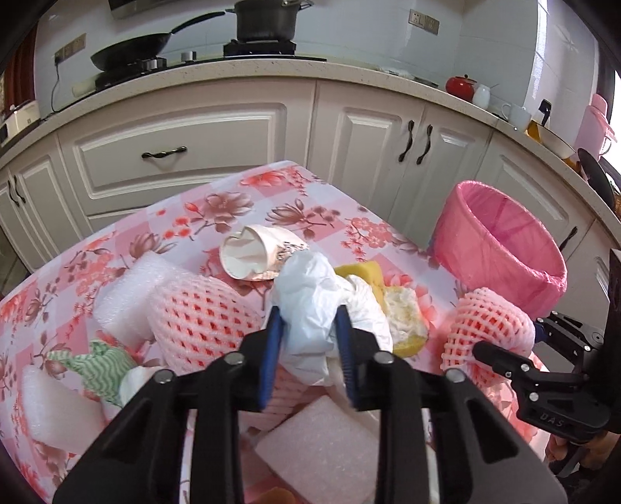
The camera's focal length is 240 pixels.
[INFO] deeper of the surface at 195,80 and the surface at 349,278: The surface at 195,80
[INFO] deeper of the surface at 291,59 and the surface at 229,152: The surface at 229,152
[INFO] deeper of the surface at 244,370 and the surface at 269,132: The surface at 269,132
